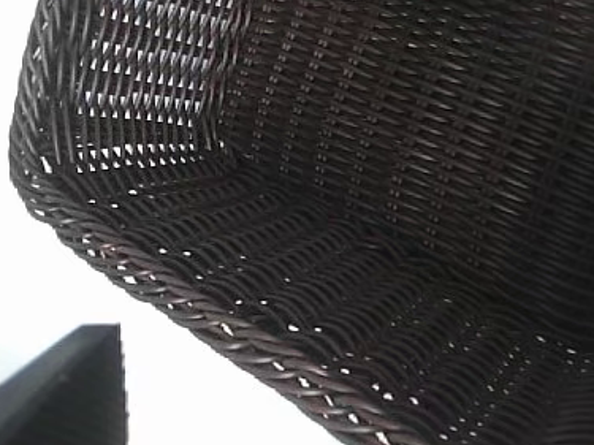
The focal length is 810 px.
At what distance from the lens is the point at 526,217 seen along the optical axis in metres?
0.300

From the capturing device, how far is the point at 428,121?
32.6 centimetres

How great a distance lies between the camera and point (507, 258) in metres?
0.302

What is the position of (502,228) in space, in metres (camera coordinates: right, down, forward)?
(0.078, 0.003, 0.305)

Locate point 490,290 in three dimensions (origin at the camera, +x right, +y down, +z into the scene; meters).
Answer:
(0.072, 0.026, 0.302)

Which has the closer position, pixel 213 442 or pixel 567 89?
pixel 567 89

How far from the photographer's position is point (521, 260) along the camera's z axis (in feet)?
0.982

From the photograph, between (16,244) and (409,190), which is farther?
(16,244)

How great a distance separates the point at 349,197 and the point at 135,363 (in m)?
0.148

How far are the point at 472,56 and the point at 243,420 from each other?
0.193m

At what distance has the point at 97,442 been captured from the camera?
4.49 inches

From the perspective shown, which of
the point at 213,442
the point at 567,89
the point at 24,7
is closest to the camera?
the point at 567,89

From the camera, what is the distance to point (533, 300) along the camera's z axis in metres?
0.295

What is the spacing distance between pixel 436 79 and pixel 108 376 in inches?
9.23

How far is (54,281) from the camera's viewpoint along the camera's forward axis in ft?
1.471

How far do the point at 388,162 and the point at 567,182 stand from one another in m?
0.074

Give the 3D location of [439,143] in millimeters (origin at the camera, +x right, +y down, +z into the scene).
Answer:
(57, -32, 323)

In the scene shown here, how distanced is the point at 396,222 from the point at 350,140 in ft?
0.140

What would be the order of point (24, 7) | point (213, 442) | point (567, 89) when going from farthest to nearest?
point (24, 7), point (213, 442), point (567, 89)

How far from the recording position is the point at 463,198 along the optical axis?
1.032 feet

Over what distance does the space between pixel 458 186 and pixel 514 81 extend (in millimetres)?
46

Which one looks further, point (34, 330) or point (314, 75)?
point (34, 330)

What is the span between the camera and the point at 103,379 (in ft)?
0.377
